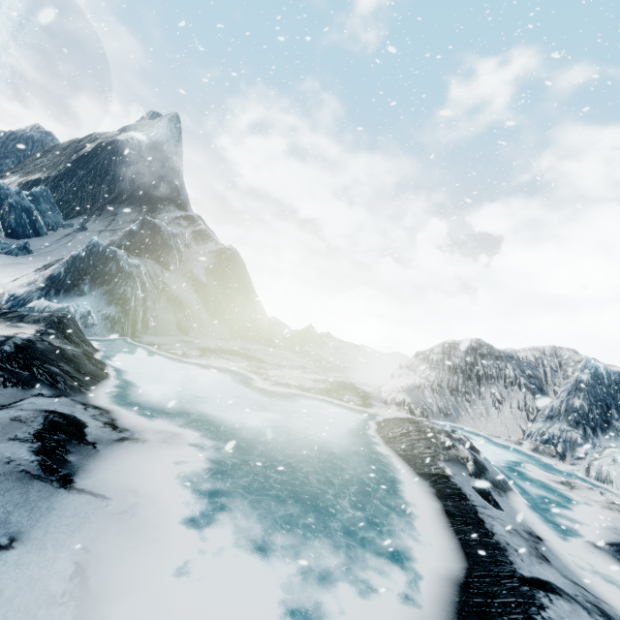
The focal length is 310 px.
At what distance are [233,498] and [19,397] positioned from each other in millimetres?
5359

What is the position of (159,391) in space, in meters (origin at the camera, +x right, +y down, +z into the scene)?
(-5.43, 2.95, 11.16)

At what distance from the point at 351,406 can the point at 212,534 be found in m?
11.0

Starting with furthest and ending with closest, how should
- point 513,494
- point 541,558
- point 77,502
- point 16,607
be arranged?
1. point 513,494
2. point 541,558
3. point 77,502
4. point 16,607

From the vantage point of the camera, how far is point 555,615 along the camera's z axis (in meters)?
3.75

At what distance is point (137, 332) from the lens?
832 inches

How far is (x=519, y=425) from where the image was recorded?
1695 cm

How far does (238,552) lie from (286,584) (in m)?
0.80

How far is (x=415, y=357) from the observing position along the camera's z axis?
2130 cm

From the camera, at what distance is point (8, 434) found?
16.7ft

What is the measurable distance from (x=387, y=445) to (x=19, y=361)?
416 inches

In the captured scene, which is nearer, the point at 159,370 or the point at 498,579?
the point at 498,579

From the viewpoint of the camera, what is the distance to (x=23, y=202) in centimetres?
3023

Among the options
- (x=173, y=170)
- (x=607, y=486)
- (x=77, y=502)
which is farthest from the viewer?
(x=173, y=170)

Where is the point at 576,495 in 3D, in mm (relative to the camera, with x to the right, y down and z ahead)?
(8219, 5713, 9547)

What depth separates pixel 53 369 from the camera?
840 centimetres

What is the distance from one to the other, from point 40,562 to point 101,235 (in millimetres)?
37710

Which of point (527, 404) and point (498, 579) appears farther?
point (527, 404)

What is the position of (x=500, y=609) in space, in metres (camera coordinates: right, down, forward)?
(2.38, 3.75, 3.88)

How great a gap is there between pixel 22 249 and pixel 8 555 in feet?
103

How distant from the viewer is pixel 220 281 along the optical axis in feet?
109

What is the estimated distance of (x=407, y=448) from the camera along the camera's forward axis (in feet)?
31.7

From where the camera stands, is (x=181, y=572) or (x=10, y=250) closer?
(x=181, y=572)
